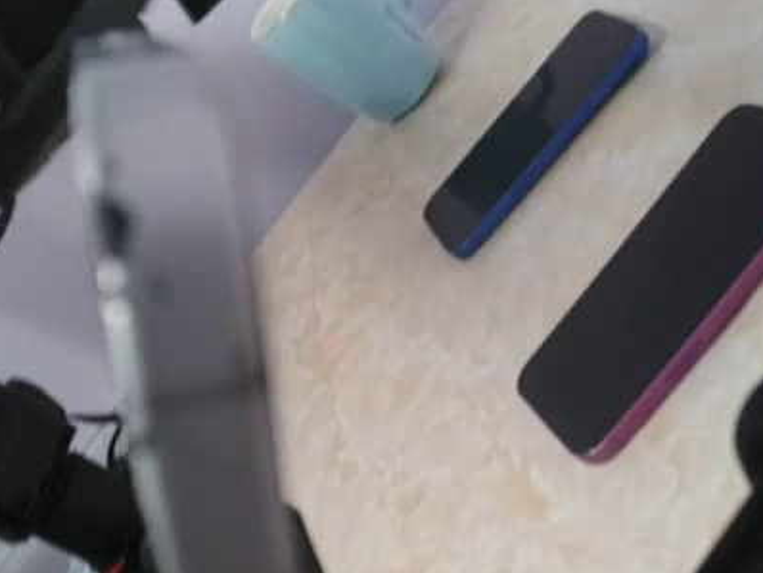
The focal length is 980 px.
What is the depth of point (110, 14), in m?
0.185
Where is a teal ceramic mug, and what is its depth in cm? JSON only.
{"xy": [330, 23], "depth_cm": 58.2}
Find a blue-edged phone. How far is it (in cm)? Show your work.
Location: (602, 50)
Opposite edges: (440, 237), (627, 21)
Span in pixels = √((627 − 440)² + (237 − 21)²) = 286 px
True span ≈ 14.5 cm
Depth = focal length × true span / span in pixels = 980 × 14.5 / 286 = 49.7 cm
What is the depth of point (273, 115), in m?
0.751
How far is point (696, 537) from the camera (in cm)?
29.1
